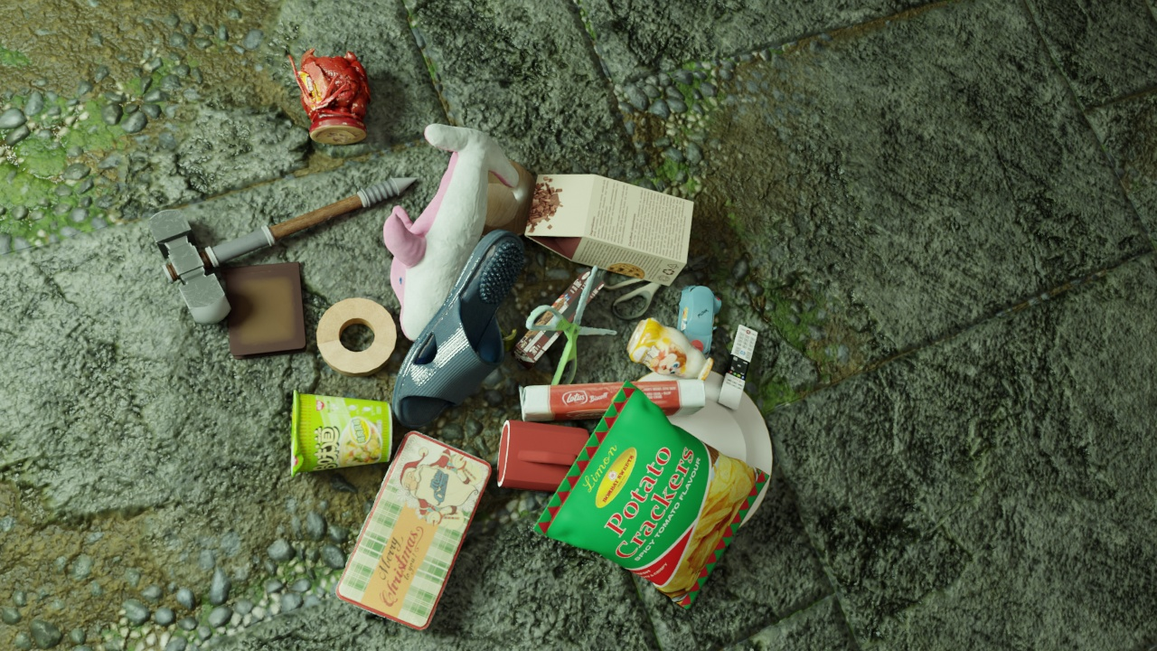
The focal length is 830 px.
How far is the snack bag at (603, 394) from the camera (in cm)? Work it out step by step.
Opposite edges: (520, 404), (705, 395)
Real span across the line of sight ≈ 22.9 cm
Apparent span = √((705 - 520)² + (404 - 395)²) = 185 px
Depth = focal length × real span / apparent span = 830 × 22.9 / 185 = 102.7 cm
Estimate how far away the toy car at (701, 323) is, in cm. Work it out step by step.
Opposite edges: (706, 286), (692, 345)
Real span across the line of sight ≈ 8.1 cm
Apparent span = √((706 - 692)² + (345 - 286)²) = 61 px
Depth = focal length × real span / apparent span = 830 × 8.1 / 61 = 110.2 cm
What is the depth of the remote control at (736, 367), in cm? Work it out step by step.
Opposite edges: (749, 327), (726, 407)
Real span across the line of sight ≈ 11.1 cm
Apparent span = √((749 - 726)² + (407 - 327)²) = 83 px
Depth = focal length × real span / apparent span = 830 × 11.1 / 83 = 111.0 cm
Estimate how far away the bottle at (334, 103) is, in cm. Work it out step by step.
Opposite edges: (327, 56), (327, 144)
Real span across the line of sight ≈ 11.2 cm
Apparent span = 144 - 56 = 88 px
Depth = focal length × real span / apparent span = 830 × 11.2 / 88 = 105.6 cm
